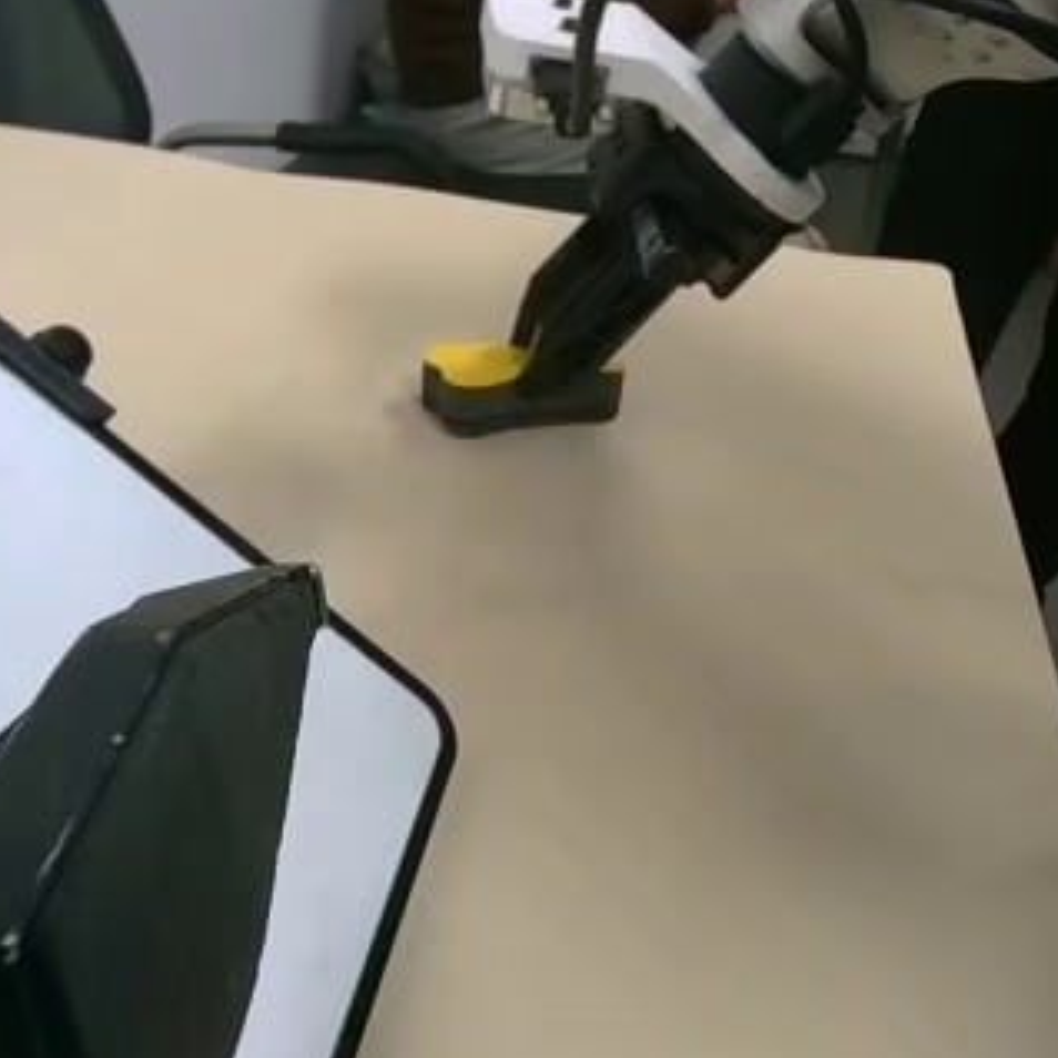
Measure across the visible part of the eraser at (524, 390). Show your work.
Actual span ≈ 6.8 cm
Edges: (424, 390), (620, 390)
Span in pixels = 620 - 424 = 196 px
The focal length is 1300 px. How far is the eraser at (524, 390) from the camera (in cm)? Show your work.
Depth = focal length × actual span / span in pixels = 1300 × 6.8 / 196 = 45.1 cm
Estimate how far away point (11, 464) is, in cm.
26.3
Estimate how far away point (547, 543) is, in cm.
39.7
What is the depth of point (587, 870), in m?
0.29
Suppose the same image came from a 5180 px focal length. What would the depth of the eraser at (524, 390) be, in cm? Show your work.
Depth = focal length × actual span / span in pixels = 5180 × 6.8 / 196 = 179.7 cm
